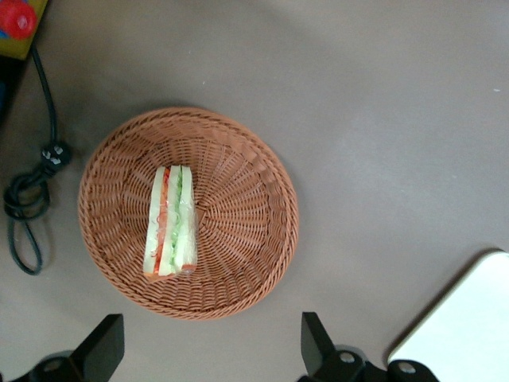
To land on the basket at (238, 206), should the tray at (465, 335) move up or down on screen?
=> Up.
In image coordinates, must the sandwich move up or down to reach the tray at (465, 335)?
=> Down.
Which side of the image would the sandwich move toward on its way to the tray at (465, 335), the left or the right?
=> Right.
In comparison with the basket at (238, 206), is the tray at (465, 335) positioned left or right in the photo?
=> Right.
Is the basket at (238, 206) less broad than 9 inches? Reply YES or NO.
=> NO.
